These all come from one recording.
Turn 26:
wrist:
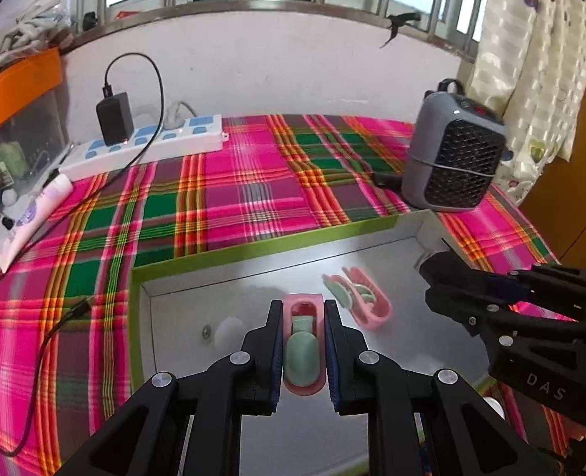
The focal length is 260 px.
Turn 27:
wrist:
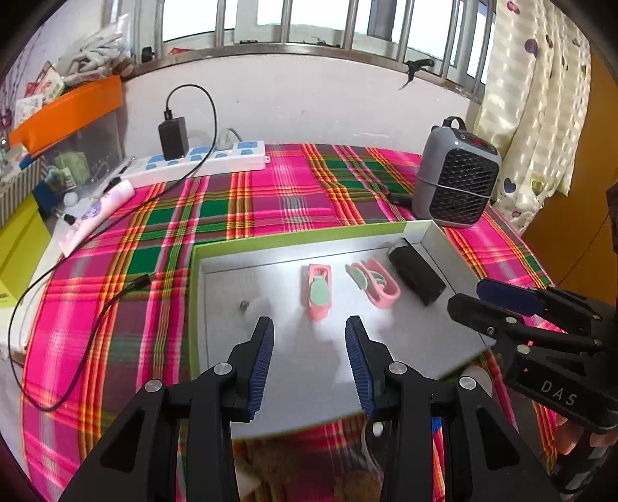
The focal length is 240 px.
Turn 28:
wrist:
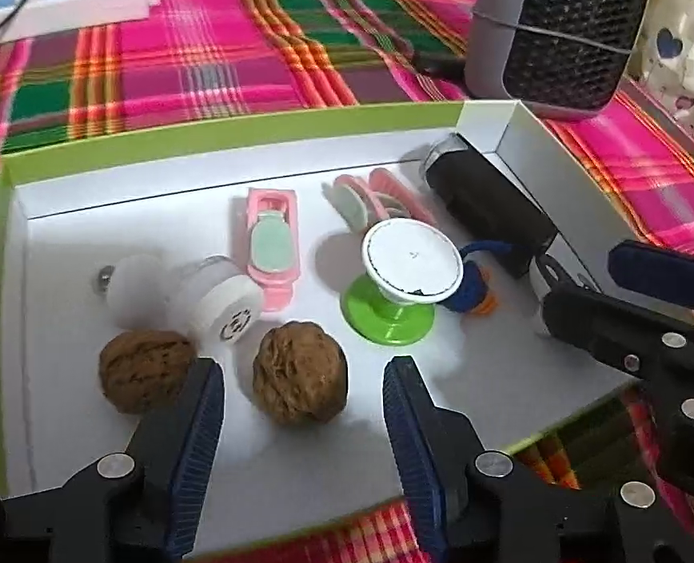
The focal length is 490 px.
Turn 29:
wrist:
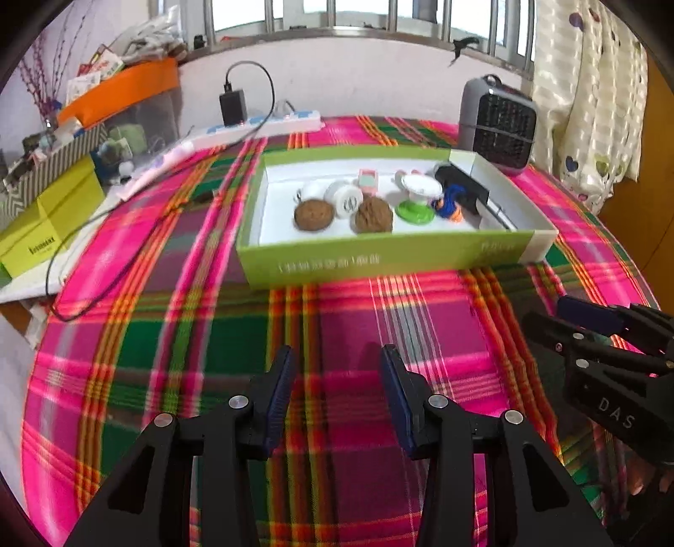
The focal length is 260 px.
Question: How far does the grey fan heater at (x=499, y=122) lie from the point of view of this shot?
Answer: 0.231 m.

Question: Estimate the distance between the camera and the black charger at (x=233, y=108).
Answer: 0.339 m.

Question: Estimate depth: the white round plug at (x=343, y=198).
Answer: 0.187 m.

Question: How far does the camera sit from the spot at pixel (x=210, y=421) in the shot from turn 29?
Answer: 0.065 m.

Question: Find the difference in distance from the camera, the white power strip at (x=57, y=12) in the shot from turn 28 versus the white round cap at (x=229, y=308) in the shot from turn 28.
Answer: 0.120 m.

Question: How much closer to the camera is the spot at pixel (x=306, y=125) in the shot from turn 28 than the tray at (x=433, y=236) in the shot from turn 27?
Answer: 0.041 m.

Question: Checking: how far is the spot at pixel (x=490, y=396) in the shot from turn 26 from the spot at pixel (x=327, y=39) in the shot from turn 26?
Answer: 0.570 m.

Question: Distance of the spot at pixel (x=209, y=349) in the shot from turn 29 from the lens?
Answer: 0.133 m.

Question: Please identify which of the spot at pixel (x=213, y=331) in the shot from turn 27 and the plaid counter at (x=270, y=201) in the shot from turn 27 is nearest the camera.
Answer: The spot at pixel (x=213, y=331) in the shot from turn 27.

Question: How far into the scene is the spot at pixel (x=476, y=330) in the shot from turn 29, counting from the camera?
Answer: 0.139 m.

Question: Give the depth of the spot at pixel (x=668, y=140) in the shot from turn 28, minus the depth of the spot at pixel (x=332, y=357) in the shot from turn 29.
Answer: 0.204 m.

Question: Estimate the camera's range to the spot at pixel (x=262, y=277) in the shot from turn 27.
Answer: 0.205 m.

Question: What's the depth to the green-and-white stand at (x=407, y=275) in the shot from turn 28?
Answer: 0.150 m.

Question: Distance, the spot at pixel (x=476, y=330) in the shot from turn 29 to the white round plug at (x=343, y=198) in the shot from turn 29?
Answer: 0.131 m.

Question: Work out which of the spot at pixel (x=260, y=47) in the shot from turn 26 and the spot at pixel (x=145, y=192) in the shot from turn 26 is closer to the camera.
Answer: The spot at pixel (x=145, y=192) in the shot from turn 26.

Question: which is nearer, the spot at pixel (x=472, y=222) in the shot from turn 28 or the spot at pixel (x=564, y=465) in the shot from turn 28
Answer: The spot at pixel (x=564, y=465) in the shot from turn 28.

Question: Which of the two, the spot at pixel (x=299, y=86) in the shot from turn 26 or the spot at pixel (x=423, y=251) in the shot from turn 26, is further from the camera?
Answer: The spot at pixel (x=299, y=86) in the shot from turn 26.

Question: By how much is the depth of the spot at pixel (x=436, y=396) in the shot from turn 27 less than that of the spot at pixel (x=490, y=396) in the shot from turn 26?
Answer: 0.057 m.

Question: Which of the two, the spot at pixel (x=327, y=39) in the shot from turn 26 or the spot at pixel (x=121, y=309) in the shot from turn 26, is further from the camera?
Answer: The spot at pixel (x=327, y=39) in the shot from turn 26.

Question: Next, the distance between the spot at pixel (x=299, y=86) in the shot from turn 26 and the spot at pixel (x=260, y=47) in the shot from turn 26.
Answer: 0.113 m.

